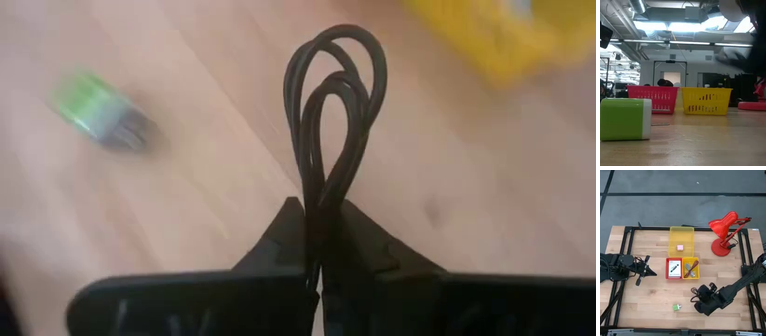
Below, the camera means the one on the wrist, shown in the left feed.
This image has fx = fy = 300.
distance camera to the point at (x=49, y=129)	21 cm
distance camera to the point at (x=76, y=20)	23 cm
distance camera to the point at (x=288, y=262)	6 cm
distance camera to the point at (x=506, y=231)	16 cm
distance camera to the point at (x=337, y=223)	9 cm
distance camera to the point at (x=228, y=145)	19 cm
